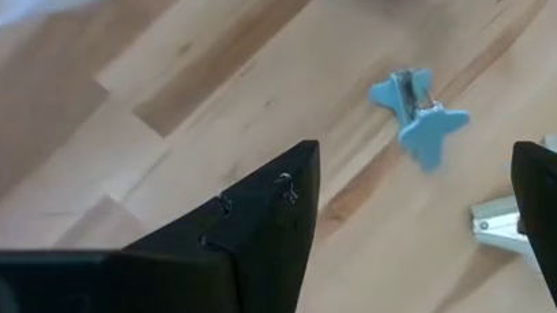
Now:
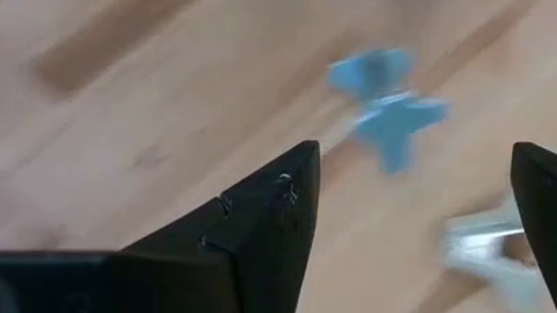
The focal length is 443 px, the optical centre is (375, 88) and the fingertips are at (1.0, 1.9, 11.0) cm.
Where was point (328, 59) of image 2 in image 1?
[370, 82]
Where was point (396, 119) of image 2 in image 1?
[433, 126]
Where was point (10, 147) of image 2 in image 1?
[126, 174]
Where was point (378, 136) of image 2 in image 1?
[418, 141]
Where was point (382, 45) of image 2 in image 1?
[411, 68]
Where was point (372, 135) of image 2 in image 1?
[413, 140]
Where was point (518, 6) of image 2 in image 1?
[516, 25]
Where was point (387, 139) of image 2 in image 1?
[426, 142]
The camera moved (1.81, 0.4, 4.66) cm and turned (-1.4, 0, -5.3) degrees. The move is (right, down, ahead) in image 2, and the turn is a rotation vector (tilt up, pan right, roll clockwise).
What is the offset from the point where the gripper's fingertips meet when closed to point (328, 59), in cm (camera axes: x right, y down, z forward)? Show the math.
Same point in image 1: (370, 82)
Lens distortion: small
With the camera's turn undone = (370, 82) rotated by (1.4, 0, 5.3) degrees = (371, 71)
Shift in x = 371 − 328 = 43 px
Pixels from centre = 371 − 375 = -4 px
Depth = (focal length × move right − pixels from centre × move ahead) / shift = (443 × 1.81 − (-4) × 4.66) / 43 = (801.83 − (-18.64)) / 43 = 820.47 / 43 = 19.1 cm
Right of the camera = (x − centre x) × depth / focal length = (328 − 375) × 19.1 / 443 = -2.0 cm
Down from the camera = (y − centre y) × depth / focal length = (59 − 88) × 19.1 / 443 = -1.3 cm
From the fingertips = (right, down, depth) − fingertips = (-2.0, -1.3, 19.1) − (1.0, 1.9, 11.0) = (-3.0, -3.2, 8.1) cm
Between the fingers? no
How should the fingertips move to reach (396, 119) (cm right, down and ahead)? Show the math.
Same point in image 1: (433, 126)
Lens distortion: small
With the camera's turn undone = (433, 126) rotated by (1.4, 0, 5.3) degrees = (430, 120)
Shift in x = 430 − 396 = 34 px
Pixels from centre = 430 − 375 = 55 px
Depth = (focal length × move right − pixels from centre × move ahead) / shift = (443 × 1.81 − 55 × 4.66) / 34 = (801.83 − 256.3) / 34 = 545.53 / 34 = 16.0 cm
Right of the camera = (x − centre x) × depth / focal length = (396 − 375) × 16.0 / 443 = 0.8 cm
Down from the camera = (y − centre y) × depth / focal length = (119 − 88) × 16.0 / 443 = 1.1 cm
From the fingertips = (right, down, depth) − fingertips = (0.8, 1.1, 16.0) − (1.0, 1.9, 11.0) = (-0.2, -0.8, 5.0) cm
Between the fingers? no
